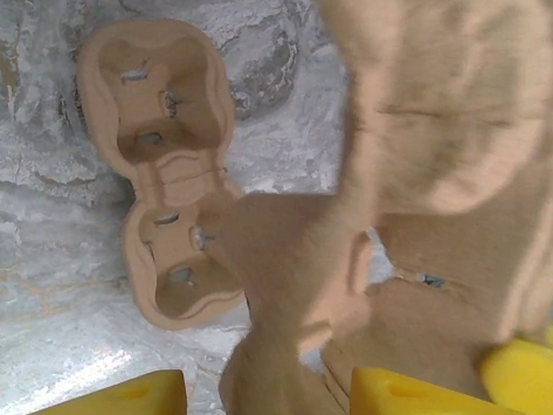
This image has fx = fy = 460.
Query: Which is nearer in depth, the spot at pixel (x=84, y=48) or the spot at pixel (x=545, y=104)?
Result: The spot at pixel (x=545, y=104) sits closer.
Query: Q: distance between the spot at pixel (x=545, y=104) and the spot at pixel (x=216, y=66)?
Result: It comes to 27.0 centimeters.
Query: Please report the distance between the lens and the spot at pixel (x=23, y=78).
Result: Its depth is about 29.2 centimeters.
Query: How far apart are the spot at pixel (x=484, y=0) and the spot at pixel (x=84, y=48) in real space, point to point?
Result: It comes to 25.3 centimeters.
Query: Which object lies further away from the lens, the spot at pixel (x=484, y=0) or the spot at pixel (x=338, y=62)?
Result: That would be the spot at pixel (x=338, y=62).
